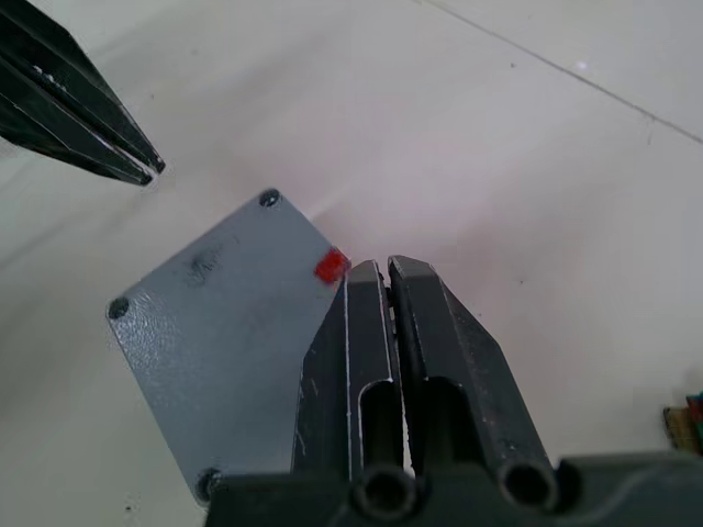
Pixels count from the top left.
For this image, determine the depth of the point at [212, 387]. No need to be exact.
113 mm
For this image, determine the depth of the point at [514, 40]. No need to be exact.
252 mm
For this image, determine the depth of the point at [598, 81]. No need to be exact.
223 mm
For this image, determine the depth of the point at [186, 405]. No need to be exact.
112 mm
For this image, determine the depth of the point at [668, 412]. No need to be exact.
139 mm
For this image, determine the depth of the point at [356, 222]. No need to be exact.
201 mm
